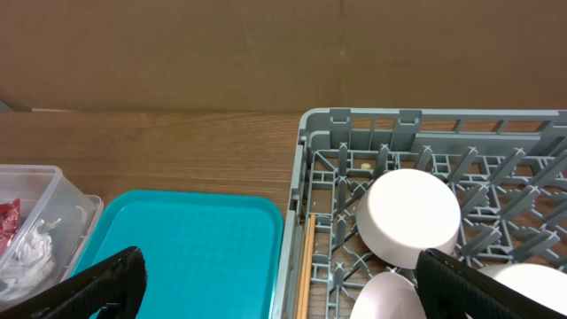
I'm aiming for the tray near [207, 236]: left or right from here?
A. left
B. right
Answer: A
Compute the depth of the tray near [207, 236] in camera coordinates.
A. 81.8 cm
B. 43.3 cm
Answer: B
